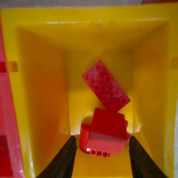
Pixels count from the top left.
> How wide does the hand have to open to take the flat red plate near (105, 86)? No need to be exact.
approx. 31 mm
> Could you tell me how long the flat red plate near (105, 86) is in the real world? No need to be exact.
approx. 63 mm
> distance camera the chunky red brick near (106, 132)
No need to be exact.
approx. 104 mm
